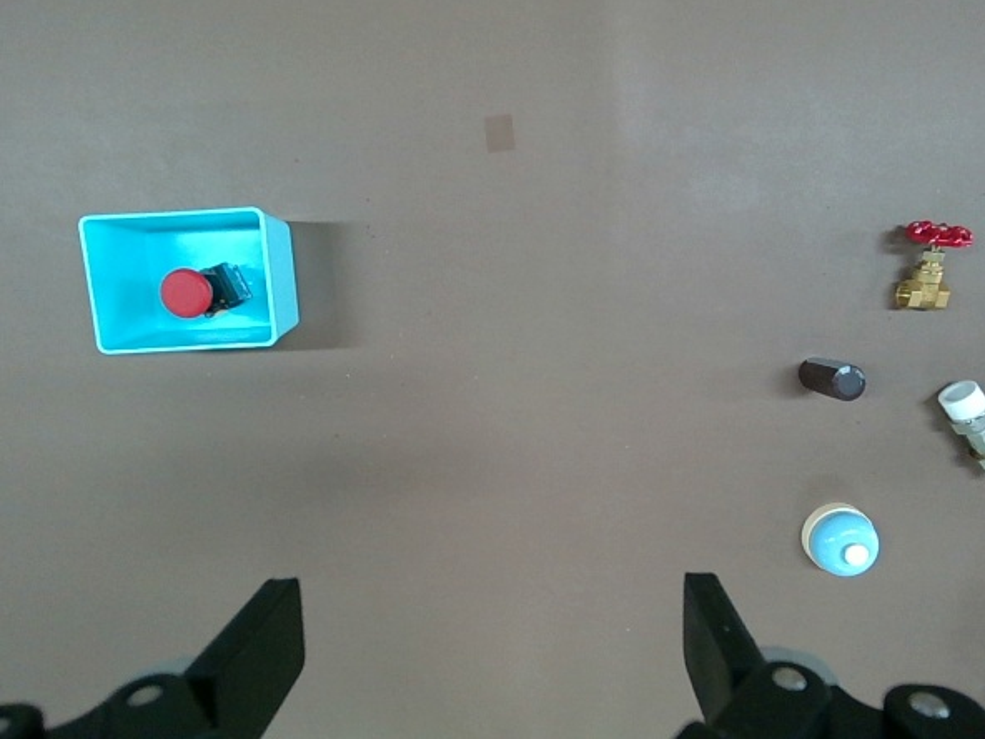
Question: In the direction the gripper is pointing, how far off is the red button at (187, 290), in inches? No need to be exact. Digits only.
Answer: 13

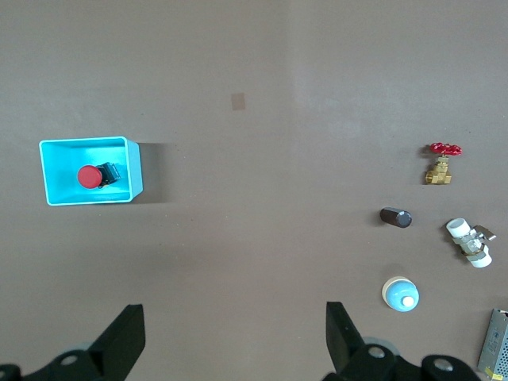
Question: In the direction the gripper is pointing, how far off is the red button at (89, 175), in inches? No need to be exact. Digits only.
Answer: 13

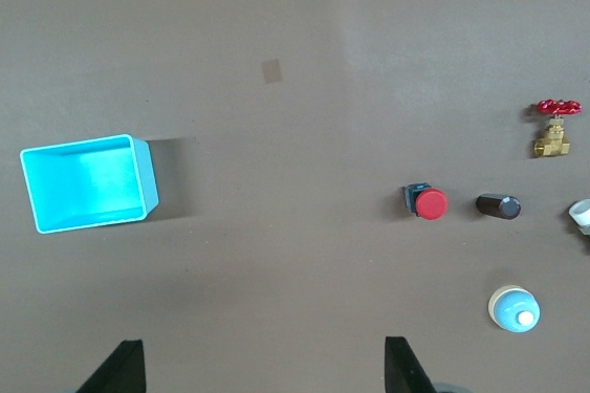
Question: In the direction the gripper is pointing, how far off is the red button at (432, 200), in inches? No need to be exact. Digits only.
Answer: 13

